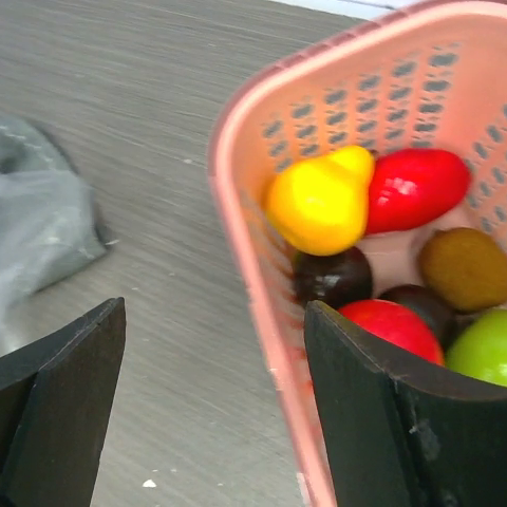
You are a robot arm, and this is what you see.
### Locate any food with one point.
(320, 202)

